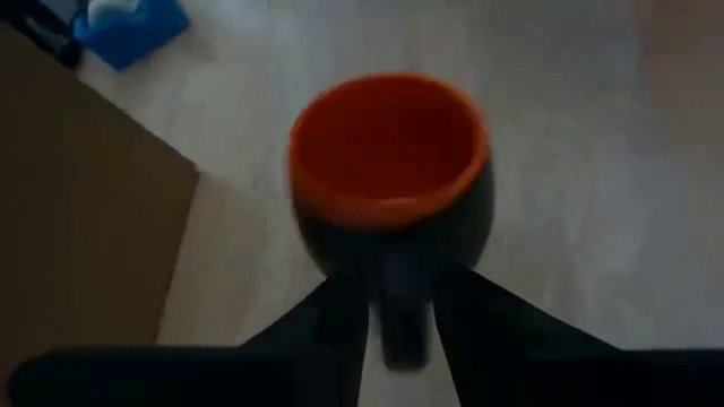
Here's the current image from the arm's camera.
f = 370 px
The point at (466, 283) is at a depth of 8.3 cm.
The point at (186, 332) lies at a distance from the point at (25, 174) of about 14.6 cm.
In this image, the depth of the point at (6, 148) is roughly 19.1 cm.
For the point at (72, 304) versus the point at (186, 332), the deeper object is the point at (186, 332).
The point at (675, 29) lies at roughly 26.1 cm from the camera.
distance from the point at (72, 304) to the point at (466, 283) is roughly 24.5 cm
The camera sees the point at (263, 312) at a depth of 26.4 cm.
